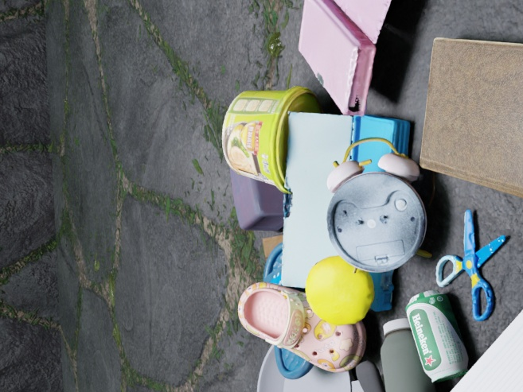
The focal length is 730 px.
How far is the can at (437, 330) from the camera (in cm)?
84.8
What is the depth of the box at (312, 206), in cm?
96.4
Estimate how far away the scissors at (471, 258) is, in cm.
82.5
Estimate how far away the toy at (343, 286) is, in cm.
93.5
